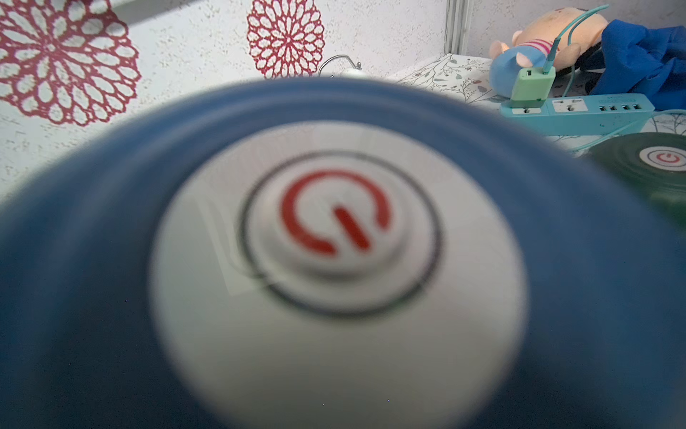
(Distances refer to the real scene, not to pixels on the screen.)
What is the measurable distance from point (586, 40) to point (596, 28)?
0.02 m

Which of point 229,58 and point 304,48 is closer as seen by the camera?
point 229,58

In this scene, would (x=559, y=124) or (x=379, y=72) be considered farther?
(x=379, y=72)

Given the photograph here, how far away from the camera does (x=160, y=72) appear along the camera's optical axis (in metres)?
0.41

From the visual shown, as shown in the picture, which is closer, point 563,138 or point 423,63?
point 563,138

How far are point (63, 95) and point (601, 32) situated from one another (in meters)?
0.82

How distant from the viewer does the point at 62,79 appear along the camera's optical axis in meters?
0.36

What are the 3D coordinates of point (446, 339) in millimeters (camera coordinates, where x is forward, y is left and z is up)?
(105, -53, -52)

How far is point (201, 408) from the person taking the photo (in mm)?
79

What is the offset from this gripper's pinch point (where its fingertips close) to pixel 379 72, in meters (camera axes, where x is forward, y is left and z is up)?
(0.503, -0.132, 0.379)

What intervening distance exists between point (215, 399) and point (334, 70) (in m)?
0.59

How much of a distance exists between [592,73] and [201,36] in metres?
0.64

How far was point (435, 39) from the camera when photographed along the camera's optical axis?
0.63 metres

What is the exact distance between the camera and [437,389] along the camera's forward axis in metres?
0.08

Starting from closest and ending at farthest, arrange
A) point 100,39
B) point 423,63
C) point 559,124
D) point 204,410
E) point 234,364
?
point 204,410 → point 234,364 → point 559,124 → point 100,39 → point 423,63

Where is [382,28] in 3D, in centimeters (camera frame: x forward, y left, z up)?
(55.1, -13.0, 39.8)

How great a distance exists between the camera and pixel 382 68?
1.962 feet

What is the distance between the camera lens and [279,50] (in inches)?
18.77

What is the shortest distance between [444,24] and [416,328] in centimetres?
77.2

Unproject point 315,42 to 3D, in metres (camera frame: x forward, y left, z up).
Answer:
(0.500, 0.023, 0.332)

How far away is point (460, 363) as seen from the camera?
0.10 m

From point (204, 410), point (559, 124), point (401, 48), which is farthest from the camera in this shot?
point (401, 48)

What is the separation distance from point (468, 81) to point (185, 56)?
0.55 m

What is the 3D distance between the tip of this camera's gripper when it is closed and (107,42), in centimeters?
51.7

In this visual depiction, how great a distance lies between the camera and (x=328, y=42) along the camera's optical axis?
51.2cm

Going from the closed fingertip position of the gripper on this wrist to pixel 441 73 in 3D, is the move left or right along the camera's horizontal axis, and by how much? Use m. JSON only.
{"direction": "right", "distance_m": 0.266}
